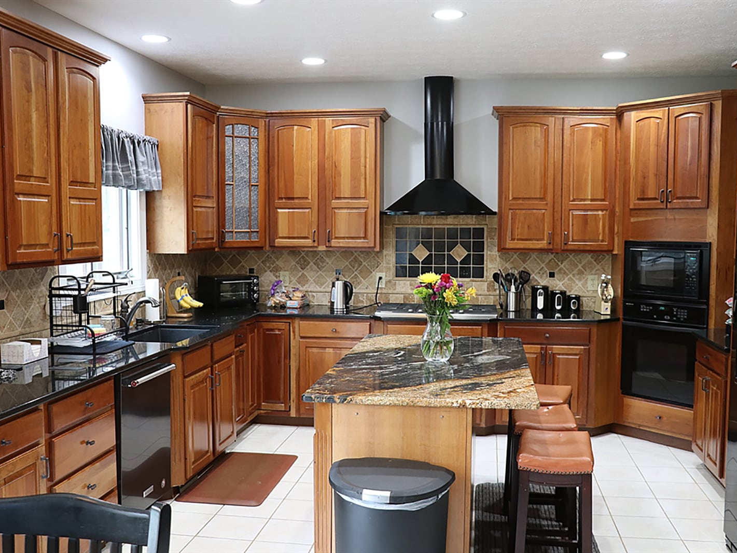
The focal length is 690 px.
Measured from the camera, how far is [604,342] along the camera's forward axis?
5.16 metres

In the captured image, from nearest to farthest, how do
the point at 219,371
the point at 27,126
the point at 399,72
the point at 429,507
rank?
the point at 429,507
the point at 27,126
the point at 219,371
the point at 399,72

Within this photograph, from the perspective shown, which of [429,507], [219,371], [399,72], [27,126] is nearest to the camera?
[429,507]

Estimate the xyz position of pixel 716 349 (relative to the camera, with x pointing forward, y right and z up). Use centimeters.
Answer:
(405, 208, -44)

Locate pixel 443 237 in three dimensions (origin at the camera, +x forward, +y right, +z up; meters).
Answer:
(5.89, 0.64, 0.33)

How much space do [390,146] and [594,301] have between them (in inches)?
85.0

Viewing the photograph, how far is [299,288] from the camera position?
5.89 metres

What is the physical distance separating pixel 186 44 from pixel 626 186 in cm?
333

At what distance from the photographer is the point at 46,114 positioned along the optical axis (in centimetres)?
328

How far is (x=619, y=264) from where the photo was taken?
17.6 feet

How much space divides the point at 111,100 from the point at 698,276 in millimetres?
4174

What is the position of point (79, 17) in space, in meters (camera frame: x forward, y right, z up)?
(4.01, -1.67, 1.50)

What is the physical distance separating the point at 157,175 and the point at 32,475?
2573 mm

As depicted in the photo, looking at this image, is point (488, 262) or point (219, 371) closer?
point (219, 371)

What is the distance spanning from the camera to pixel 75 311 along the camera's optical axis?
346cm

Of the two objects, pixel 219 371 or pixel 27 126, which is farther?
pixel 219 371

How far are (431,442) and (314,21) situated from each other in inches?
100

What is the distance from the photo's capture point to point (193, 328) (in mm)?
4629

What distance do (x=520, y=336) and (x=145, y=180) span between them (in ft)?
9.56

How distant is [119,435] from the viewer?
3362 millimetres

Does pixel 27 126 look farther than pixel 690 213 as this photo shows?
No

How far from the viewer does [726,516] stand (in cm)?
337

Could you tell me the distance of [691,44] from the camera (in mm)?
4451
